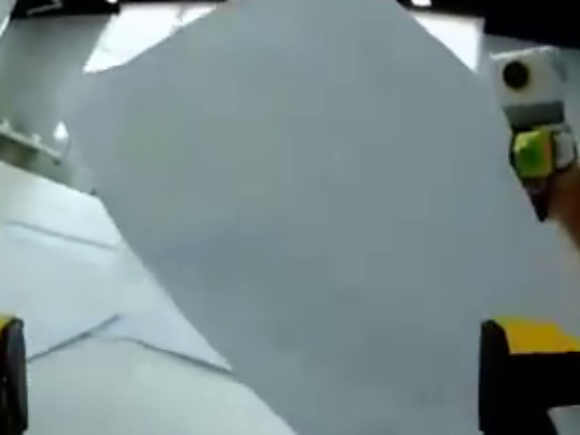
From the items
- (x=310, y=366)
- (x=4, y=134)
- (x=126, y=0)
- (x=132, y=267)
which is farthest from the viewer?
(x=126, y=0)

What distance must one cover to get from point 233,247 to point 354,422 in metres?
0.085

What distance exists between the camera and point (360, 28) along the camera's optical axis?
21.3 centimetres

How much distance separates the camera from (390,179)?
0.184 metres

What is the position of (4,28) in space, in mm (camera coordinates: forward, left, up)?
(5450, 4944, 3060)

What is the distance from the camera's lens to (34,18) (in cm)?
509.5

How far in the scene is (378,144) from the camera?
0.619ft

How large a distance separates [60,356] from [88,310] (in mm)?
93

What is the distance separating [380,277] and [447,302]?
0.109ft

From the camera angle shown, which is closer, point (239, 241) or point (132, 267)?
point (239, 241)

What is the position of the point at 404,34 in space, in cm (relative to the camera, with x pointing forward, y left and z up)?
(21.8, -6.8, 10.1)

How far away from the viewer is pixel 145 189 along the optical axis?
0.168 metres

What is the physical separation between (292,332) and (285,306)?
1.1 cm

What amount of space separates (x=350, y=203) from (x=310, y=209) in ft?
0.058

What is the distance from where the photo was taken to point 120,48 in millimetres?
4116

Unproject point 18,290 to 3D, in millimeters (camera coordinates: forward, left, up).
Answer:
(258, 194, -64)

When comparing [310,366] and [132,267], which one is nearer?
[310,366]

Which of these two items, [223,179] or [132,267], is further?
[132,267]

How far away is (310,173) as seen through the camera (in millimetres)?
179

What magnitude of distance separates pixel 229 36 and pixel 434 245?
0.472ft

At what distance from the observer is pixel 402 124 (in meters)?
0.195

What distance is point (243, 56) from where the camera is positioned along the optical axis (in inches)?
7.74

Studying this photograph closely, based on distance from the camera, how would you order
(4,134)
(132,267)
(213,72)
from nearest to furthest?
(213,72) < (132,267) < (4,134)
